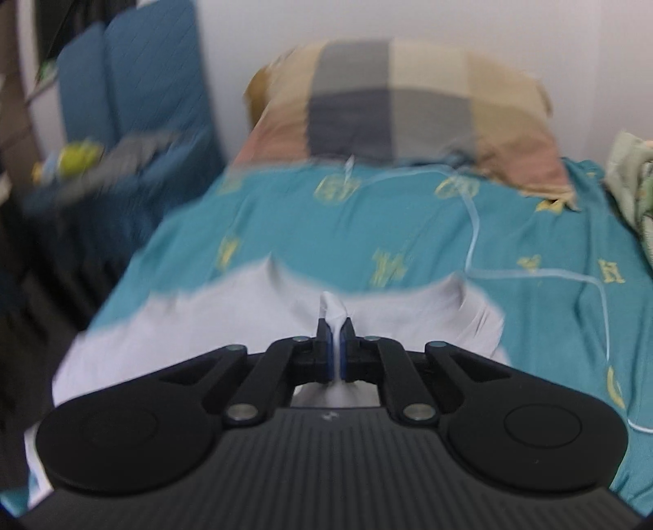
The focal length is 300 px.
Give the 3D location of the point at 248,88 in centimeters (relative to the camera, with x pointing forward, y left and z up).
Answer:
(73.8, 23.1, 45.8)

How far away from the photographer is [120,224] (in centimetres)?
64.9

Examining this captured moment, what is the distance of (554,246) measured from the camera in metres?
0.353

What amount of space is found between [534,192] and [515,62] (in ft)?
1.677

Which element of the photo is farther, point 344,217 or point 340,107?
point 340,107

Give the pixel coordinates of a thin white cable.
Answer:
(476,228)

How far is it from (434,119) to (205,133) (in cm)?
68.1

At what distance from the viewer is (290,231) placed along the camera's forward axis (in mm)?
398

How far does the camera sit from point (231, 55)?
2.532 feet

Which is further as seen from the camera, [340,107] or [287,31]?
[287,31]

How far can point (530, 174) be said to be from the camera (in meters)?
0.491

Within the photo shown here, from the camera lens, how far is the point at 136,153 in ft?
2.081

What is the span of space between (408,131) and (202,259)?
0.442 metres

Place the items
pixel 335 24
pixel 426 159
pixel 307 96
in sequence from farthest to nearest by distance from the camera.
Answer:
pixel 335 24 > pixel 307 96 > pixel 426 159

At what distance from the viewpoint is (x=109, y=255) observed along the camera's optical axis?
2.330 feet

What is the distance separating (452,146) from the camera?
0.530m

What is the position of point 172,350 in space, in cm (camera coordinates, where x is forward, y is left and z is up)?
(23.3, 14.2, -8.8)

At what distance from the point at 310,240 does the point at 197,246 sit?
152mm
